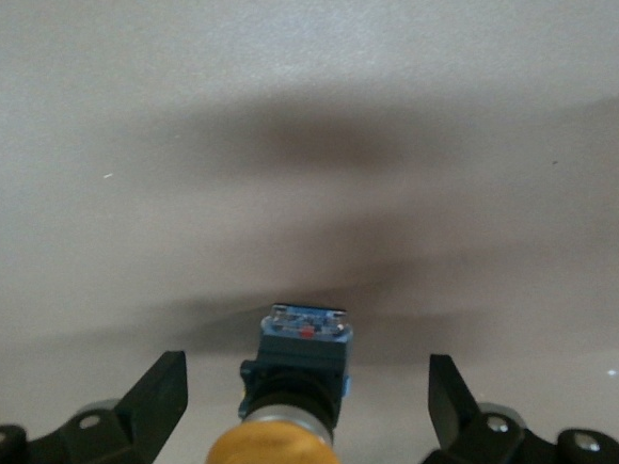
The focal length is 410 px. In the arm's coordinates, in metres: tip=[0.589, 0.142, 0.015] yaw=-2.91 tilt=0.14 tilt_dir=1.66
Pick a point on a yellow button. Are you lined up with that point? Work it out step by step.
Yellow button: at (274, 451)
Spot straight below the gripper: (315, 335)
Offset right in the picture ≈ -0.005 m
Offset up in the picture ≈ 0.012 m (as if seen from straight overhead; perspective puts the point's pixel below the landing spot)
Picture right, in the arm's axes = (cos(yaw), sin(yaw)) = (cos(-2.91), sin(-2.91)) = (-0.973, -0.230)
Picture up, in the arm's axes = (-sin(yaw), cos(yaw)) = (0.230, -0.973)
Move = offset right × picture right + offset up × picture up = -0.005 × (-0.973, -0.230) + 0.012 × (0.230, -0.973) = (0.008, -0.011) m
Goal = tip + move = (0.589, 0.142) + (0.008, -0.011) = (0.597, 0.131) m
Length of the move = √(0.008² + (-0.011)²) = 0.014 m
Lined up (within 0.02 m)? 0.014 < 0.02, so yes
